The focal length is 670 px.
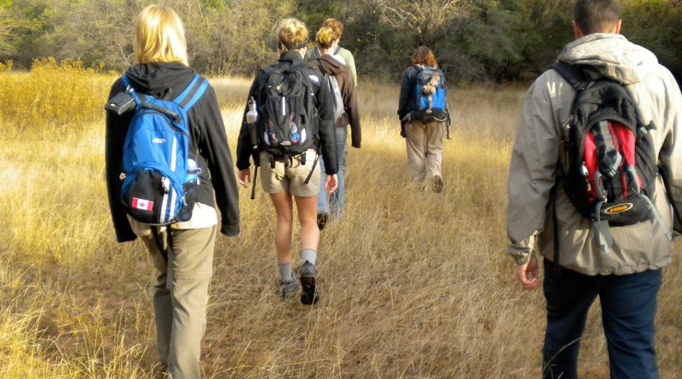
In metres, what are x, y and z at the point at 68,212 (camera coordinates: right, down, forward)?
(-2.34, 0.20, 5.71)

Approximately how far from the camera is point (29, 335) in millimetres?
3613

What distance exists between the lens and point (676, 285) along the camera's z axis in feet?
16.5

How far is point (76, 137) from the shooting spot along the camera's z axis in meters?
9.85

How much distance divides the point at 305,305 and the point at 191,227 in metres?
1.68

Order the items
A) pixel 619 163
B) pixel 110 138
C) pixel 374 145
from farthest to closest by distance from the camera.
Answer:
pixel 374 145
pixel 110 138
pixel 619 163

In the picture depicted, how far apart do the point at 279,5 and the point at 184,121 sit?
100 feet

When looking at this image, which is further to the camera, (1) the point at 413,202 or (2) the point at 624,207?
(1) the point at 413,202

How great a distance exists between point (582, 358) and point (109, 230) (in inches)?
147

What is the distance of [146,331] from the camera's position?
3.89m

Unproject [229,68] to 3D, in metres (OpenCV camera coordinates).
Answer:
(-4.73, -5.14, 28.48)

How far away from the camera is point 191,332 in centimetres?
298

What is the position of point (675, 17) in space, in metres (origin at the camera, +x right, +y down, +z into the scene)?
(12.67, -6.50, 25.70)

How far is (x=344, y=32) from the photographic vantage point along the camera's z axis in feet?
97.6

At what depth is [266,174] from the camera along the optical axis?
14.2 feet

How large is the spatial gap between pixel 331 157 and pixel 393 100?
589 inches

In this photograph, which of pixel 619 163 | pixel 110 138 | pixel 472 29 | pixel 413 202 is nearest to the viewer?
pixel 619 163

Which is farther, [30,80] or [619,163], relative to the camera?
[30,80]

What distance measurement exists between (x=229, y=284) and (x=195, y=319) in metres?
1.64

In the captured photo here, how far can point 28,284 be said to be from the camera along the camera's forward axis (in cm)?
449

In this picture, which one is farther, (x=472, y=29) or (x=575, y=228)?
(x=472, y=29)

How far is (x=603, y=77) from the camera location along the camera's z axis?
102 inches

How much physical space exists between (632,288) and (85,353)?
107 inches
